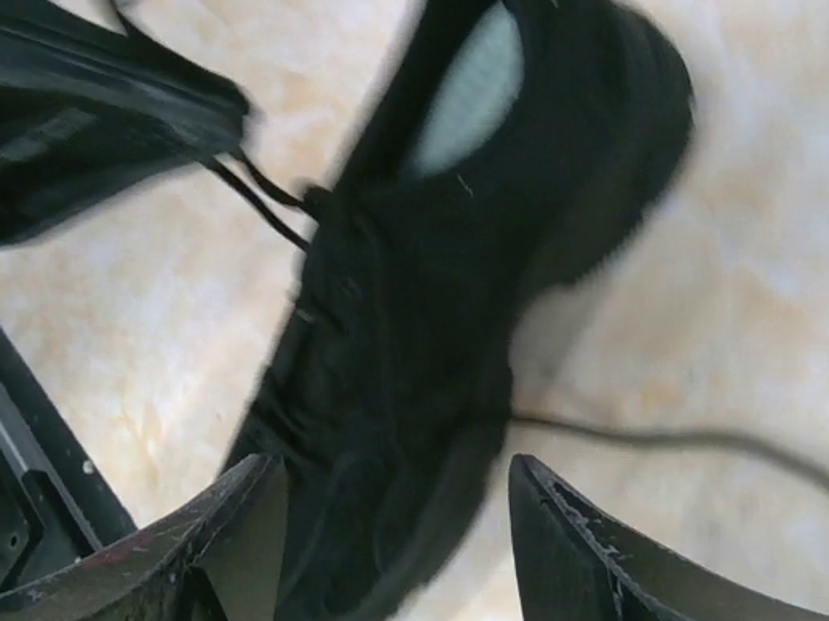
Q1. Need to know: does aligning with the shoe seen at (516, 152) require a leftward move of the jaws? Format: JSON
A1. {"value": false}

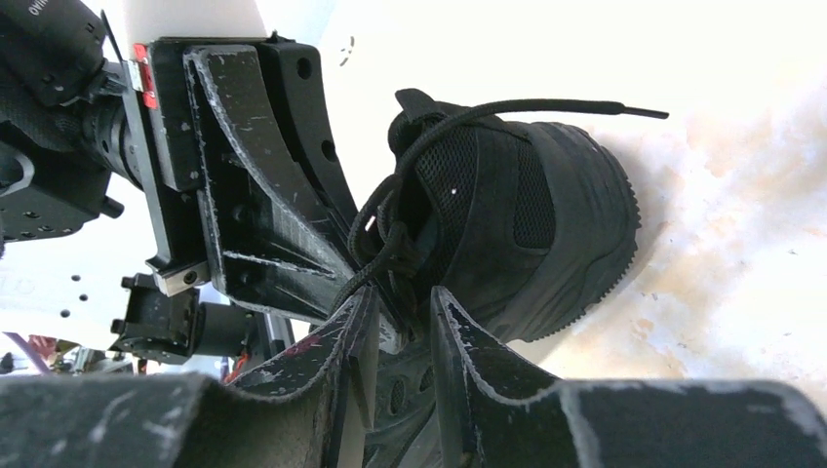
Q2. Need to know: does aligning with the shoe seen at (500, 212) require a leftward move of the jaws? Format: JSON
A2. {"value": false}

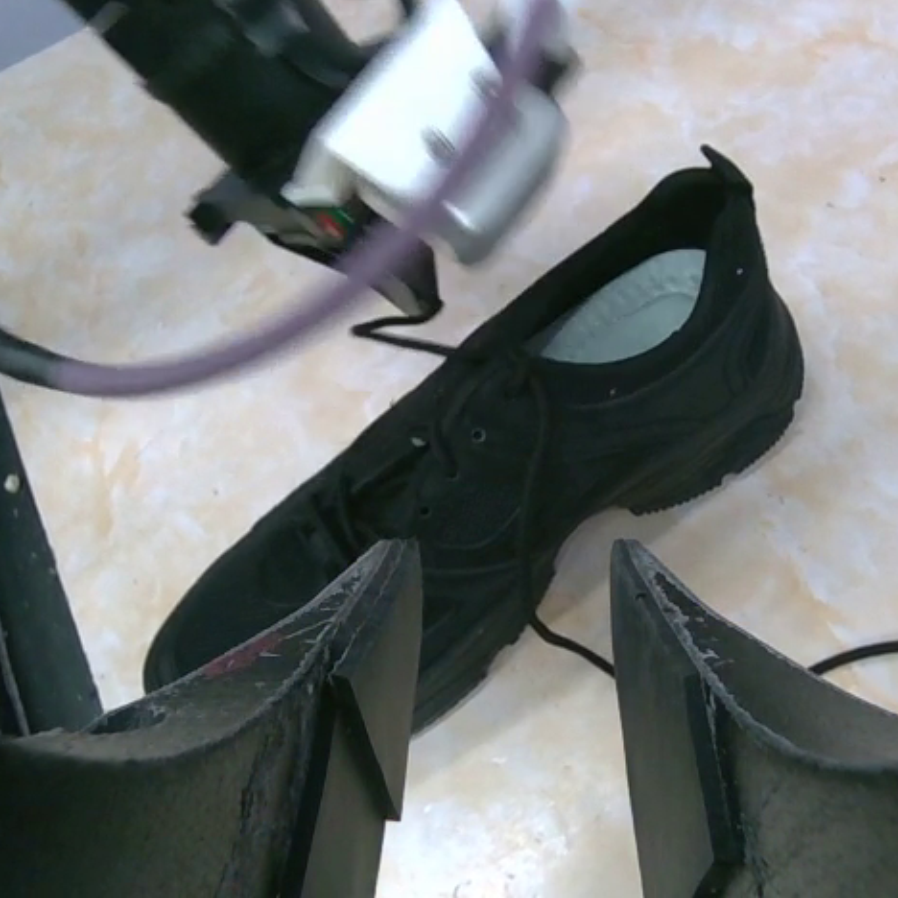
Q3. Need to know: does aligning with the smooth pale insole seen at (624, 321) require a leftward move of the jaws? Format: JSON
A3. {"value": false}

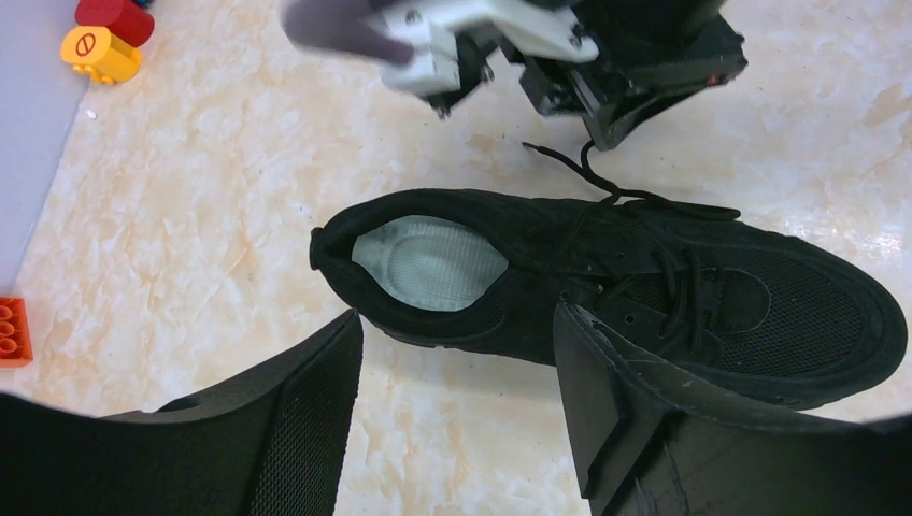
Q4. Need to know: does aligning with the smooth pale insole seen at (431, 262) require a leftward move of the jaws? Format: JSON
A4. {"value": true}

